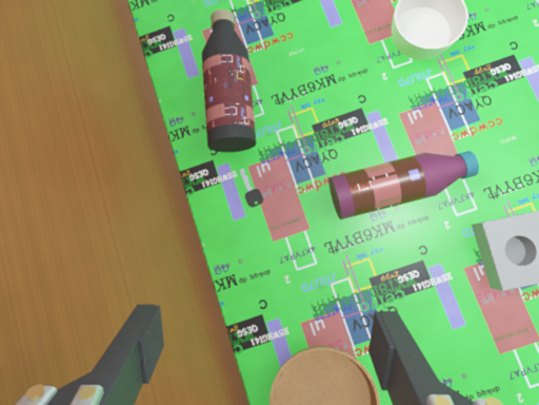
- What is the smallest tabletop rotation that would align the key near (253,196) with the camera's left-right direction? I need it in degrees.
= 67
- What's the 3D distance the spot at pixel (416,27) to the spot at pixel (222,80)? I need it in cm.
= 26
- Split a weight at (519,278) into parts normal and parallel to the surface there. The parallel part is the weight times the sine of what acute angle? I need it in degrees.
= 0
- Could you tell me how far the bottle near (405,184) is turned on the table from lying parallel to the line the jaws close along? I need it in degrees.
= 16
